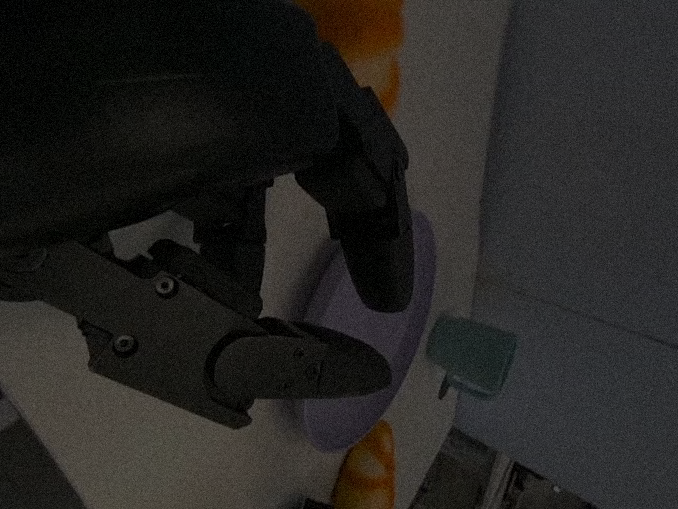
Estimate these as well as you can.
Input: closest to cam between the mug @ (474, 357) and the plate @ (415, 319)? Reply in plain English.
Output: Going with the plate.
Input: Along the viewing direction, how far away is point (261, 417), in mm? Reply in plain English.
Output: It's 285 mm away.
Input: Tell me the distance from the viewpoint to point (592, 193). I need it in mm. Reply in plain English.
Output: Somewhere near 506 mm.
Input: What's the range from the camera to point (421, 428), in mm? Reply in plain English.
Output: Maybe 666 mm.
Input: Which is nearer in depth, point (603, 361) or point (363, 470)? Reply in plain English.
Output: Point (363, 470) is nearer the lens.
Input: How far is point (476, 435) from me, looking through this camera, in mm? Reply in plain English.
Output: Around 873 mm.
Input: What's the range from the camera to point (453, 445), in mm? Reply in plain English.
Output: I'd say 1716 mm.
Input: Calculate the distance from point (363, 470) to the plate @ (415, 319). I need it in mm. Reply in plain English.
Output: Looks like 159 mm.
